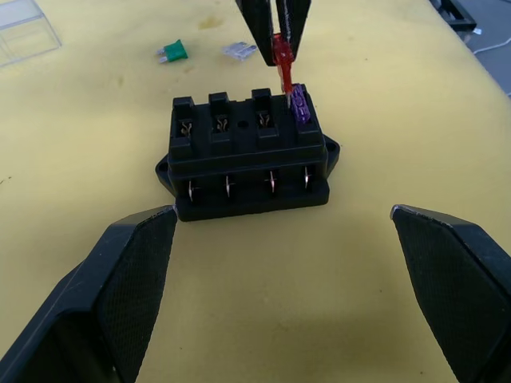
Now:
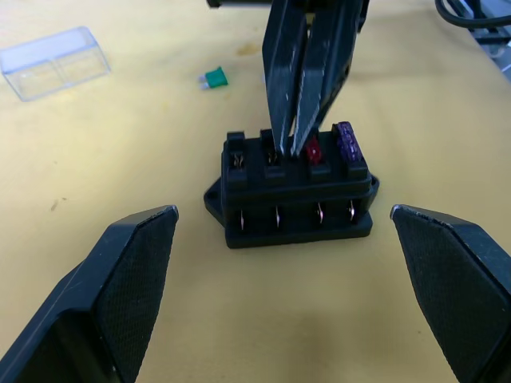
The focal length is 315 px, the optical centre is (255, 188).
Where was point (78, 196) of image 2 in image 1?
[23, 175]
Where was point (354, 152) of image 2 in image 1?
[304, 115]
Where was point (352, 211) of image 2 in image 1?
[306, 178]
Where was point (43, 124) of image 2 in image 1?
out of view
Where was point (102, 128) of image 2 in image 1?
[51, 104]
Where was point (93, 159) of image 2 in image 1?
[40, 136]
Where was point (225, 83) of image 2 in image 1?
[185, 56]
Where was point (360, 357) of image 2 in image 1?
[313, 325]
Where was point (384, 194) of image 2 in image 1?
[344, 163]
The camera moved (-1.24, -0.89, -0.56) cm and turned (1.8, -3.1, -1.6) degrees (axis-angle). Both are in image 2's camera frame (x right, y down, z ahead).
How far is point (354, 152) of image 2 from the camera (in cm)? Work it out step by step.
In image 1: (304, 115)
Lens distortion: small
Corrected for the turn = (304, 115) rotated by (-1.8, 3.1, 1.6) degrees = (323, 126)
Parallax in x = 323 − 354 = -31 px
Pixels from centre = 323 − 255 = 68 px
Depth = (focal length × move right − pixels from centre × move ahead) ÷ parallax = (315 × (-1.24) − 68 × (-0.56)) ÷ (-31) = (-390.6 − (-38.08)) ÷ (-31) = -352.52 ÷ (-31) = 11.4 cm
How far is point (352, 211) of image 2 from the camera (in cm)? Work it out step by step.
In image 1: (306, 178)
Lens distortion: small
Corrected for the turn = (306, 178) rotated by (-1.8, 3.1, 1.6) degrees = (324, 190)
Parallax in x = 324 − 352 = -28 px
Pixels from centre = 324 − 255 = 69 px
Depth = (focal length × move right − pixels from centre × move ahead) ÷ parallax = (315 × (-1.24) − 69 × (-0.56)) ÷ (-28) = (-390.6 − (-38.64)) ÷ (-28) = -351.96 ÷ (-28) = 12.6 cm
